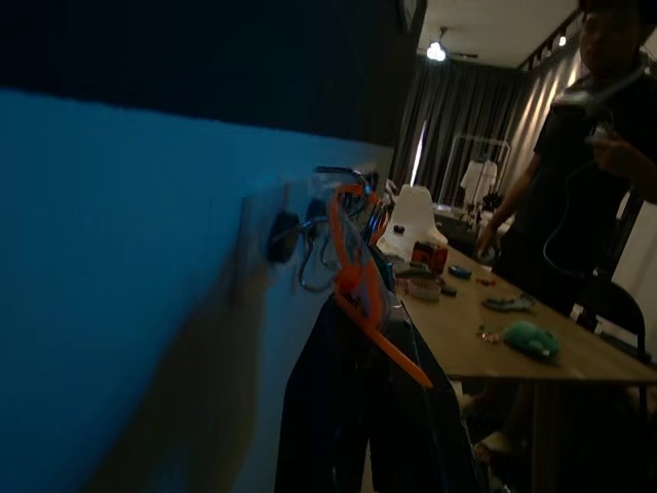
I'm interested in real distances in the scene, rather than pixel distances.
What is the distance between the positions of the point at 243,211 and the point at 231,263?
0.01 metres

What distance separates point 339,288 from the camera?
0.283ft

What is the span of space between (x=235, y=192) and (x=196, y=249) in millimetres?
21

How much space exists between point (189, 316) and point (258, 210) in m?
0.04

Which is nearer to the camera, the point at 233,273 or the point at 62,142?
the point at 62,142

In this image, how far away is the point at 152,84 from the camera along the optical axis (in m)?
0.07

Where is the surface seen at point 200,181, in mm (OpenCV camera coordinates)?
(-29, -15, 91)

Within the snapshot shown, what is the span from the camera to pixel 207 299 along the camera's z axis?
0.352ft

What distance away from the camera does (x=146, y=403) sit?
0.293ft

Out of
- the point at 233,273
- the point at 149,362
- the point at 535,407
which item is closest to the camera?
the point at 149,362

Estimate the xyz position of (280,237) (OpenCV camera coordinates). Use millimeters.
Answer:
(-17, -3, 144)

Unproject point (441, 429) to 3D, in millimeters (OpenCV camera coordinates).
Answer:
(18, 29, 65)

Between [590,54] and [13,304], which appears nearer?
[13,304]

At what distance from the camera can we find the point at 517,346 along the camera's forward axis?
2.838 feet

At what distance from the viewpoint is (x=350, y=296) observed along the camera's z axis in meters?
0.08

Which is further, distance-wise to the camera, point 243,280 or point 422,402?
point 243,280

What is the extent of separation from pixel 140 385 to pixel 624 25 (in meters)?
1.44

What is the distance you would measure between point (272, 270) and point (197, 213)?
61mm

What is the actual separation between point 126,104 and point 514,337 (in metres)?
0.93

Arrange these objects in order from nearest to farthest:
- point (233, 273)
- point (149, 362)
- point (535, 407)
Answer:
point (149, 362), point (233, 273), point (535, 407)

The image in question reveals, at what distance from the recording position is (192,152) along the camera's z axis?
0.284 ft

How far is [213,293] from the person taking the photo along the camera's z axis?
0.11 meters

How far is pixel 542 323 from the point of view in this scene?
39.44 inches
